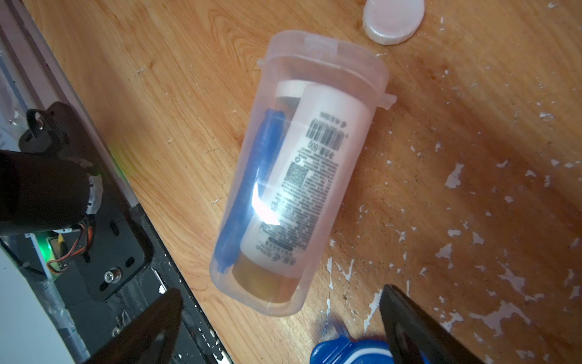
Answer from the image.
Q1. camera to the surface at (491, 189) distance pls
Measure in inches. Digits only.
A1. 6.4

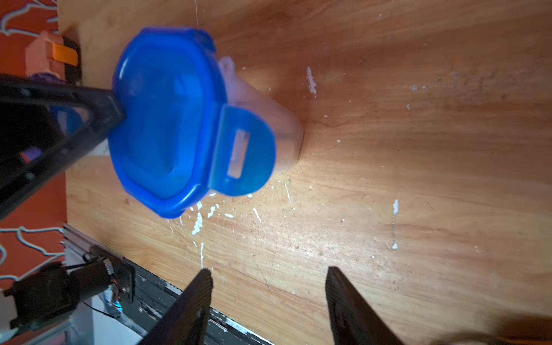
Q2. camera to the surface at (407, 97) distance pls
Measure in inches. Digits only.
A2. 6.4

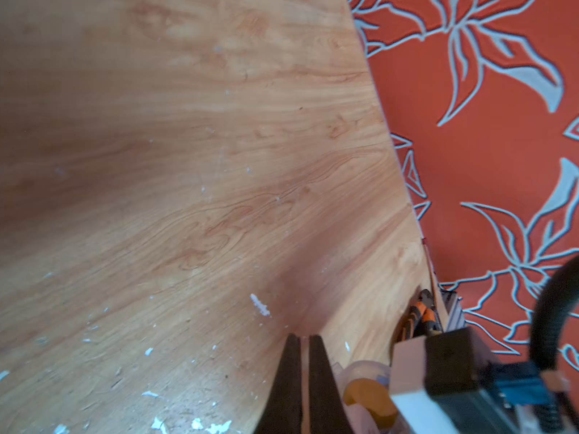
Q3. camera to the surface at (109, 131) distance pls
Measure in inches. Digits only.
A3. 7.3

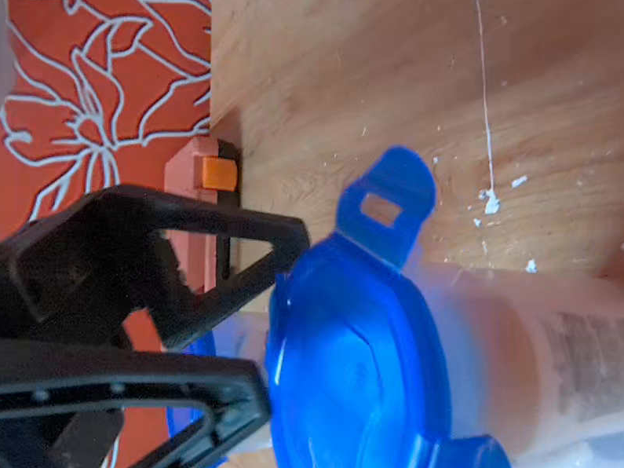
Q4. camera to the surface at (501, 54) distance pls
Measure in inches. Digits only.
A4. 11.7

